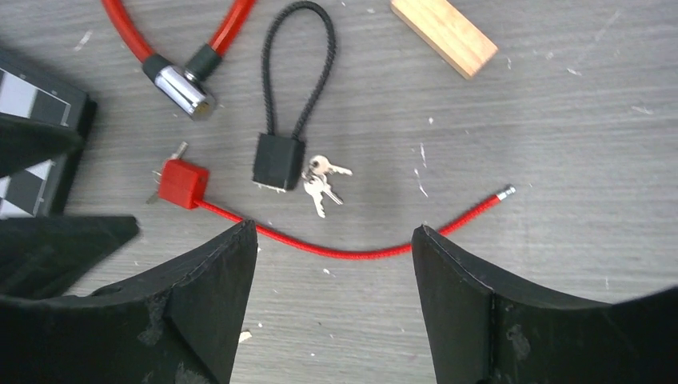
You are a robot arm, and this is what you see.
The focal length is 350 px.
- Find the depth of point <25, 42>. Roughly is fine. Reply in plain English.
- Depth: 0.32 meters.
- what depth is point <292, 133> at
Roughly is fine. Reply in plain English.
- 0.26 meters or so.
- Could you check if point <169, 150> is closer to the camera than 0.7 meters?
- Yep
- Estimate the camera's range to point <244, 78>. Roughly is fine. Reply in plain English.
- Its depth is about 0.27 meters.
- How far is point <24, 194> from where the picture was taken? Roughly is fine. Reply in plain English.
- Point <24, 194> sits about 0.30 meters away.
